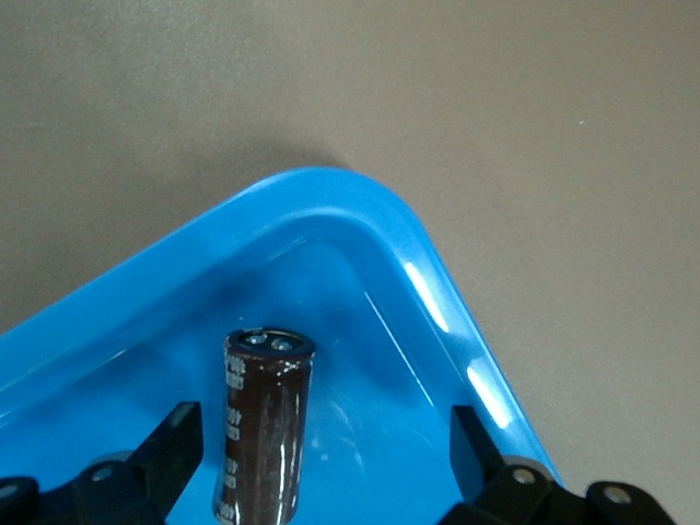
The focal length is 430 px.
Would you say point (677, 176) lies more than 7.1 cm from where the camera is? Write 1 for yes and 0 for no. 1
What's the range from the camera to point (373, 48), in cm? 14.4
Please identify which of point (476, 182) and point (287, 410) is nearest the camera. point (287, 410)
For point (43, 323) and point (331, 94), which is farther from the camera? point (331, 94)
